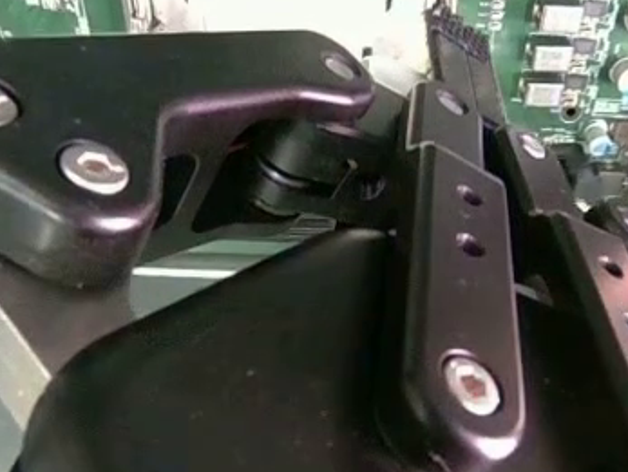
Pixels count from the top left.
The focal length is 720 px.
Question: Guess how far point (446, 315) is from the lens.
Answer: It's about 0.068 m away.

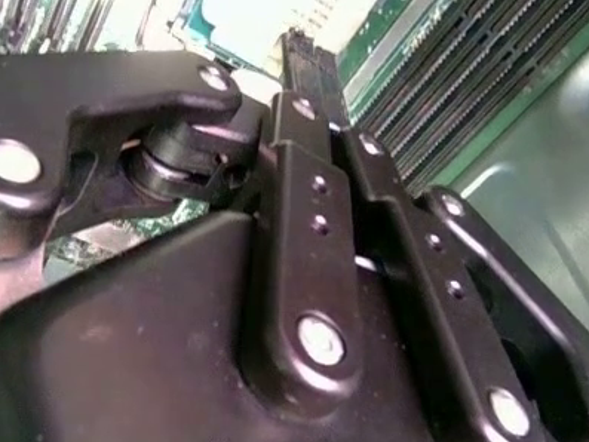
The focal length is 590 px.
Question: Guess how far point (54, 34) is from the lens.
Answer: It's about 0.176 m away.

